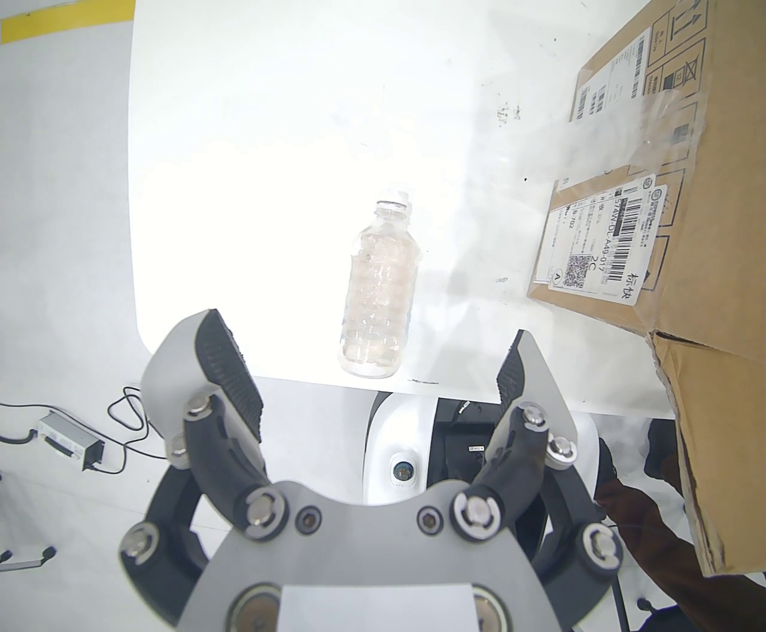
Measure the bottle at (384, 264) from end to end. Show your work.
Real span ≈ 20.0 cm
Endpoints: (366, 377), (396, 191)
Span in pixels = √((396 − 366)² + (377 − 191)²) = 188 px
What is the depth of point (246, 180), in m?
0.305
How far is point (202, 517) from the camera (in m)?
1.151
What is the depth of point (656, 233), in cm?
15.8
